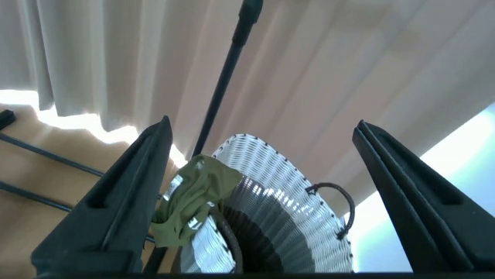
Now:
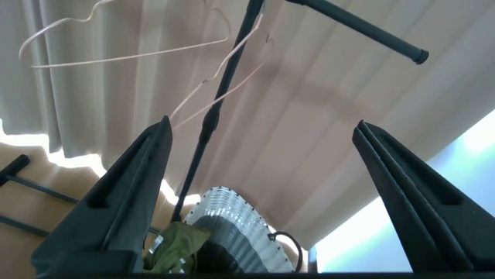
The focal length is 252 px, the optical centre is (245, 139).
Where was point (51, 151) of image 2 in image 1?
[41, 108]
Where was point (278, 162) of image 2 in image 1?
[304, 118]
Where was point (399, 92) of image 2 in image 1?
[461, 16]
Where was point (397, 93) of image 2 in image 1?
[458, 17]
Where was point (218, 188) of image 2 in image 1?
[242, 136]
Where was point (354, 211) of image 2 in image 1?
hidden
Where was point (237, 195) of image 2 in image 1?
[266, 145]
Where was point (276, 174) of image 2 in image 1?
[301, 134]
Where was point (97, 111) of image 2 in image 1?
[95, 55]
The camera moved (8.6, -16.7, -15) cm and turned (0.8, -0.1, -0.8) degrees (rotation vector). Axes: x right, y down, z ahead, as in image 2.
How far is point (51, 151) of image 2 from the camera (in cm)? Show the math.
Same point in image 1: (41, 108)
Lens distortion: small
Corrected for the turn = (41, 108) rotated by (-0.8, 0.1, 0.8) degrees = (42, 109)
Parallax in y = 109 - 151 = -42 px
Pixels from centre = 109 - 139 = -30 px
Depth = (focal length * move down - pixels from centre * move ahead) / parallax = (252 * (-16.7) - (-30) * (-15)) / (-42) = (-4208.4 - 450) / (-42) = -4658.4 / (-42) = 110.9 cm
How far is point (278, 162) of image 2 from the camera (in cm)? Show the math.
Same point in image 1: (304, 118)
Lens distortion: small
Corrected for the turn = (304, 118) rotated by (-0.8, 0.1, 0.8) degrees = (305, 122)
Parallax in y = 122 - 162 = -40 px
Pixels from centre = 122 - 139 = -17 px
Depth = (focal length * move down - pixels from centre * move ahead) / parallax = (252 * (-16.7) - (-17) * (-15)) / (-40) = (-4208.4 - 255) / (-40) = -4463.4 / (-40) = 111.6 cm
